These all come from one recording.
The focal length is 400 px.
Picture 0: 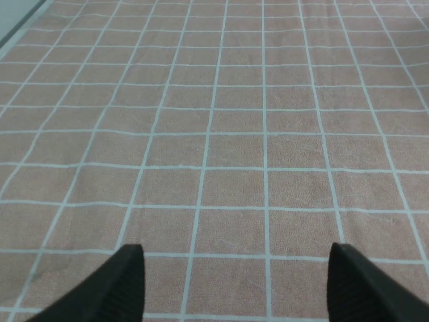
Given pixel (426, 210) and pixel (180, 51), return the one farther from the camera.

pixel (180, 51)

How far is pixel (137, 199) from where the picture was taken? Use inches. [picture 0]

11.2 in

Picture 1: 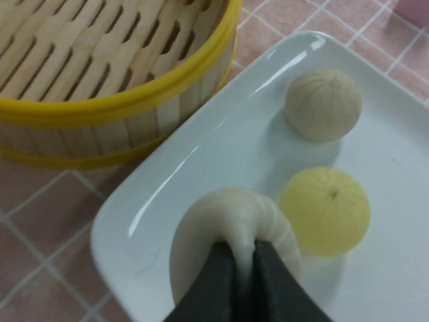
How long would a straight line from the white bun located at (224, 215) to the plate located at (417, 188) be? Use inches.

8.3 in

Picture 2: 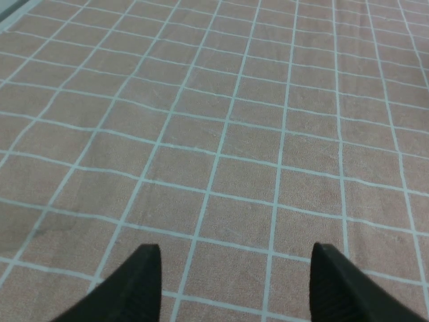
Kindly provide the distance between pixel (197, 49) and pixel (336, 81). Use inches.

5.6 in

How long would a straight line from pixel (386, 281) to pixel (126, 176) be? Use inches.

7.1 in

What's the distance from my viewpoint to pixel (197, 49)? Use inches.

16.2 in

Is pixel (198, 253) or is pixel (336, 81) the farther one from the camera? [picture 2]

pixel (336, 81)

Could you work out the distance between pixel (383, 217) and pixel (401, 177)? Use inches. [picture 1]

1.4 in

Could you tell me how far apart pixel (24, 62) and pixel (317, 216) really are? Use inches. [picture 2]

11.2 in

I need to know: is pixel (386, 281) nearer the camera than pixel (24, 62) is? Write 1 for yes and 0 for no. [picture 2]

1

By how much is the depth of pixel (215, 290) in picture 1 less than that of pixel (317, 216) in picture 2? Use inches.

7.2 in

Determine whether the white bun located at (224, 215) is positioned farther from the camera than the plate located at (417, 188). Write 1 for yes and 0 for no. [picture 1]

0

